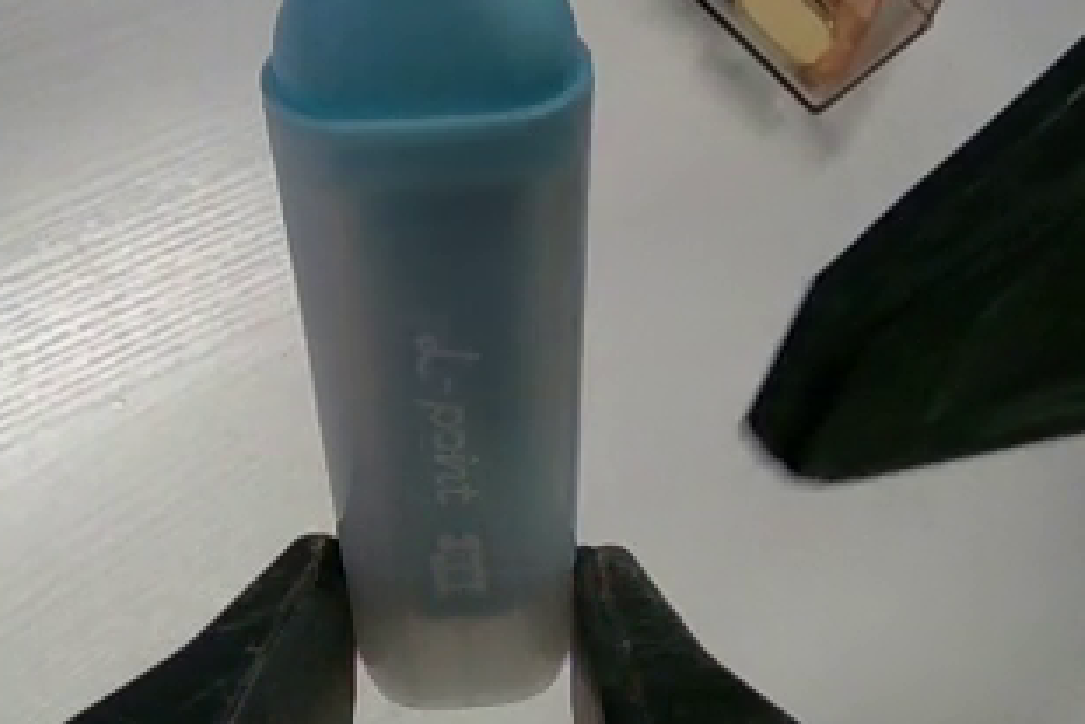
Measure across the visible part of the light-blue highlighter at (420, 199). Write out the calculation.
Real size ≈ 2.1 cm
Edges: (288, 222), (585, 171)
Apparent size = sqrt((585 - 288)^2 + (222 - 171)^2) = 301 px
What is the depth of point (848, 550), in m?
0.468
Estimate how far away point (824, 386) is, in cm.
7.2
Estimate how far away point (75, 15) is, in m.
0.399
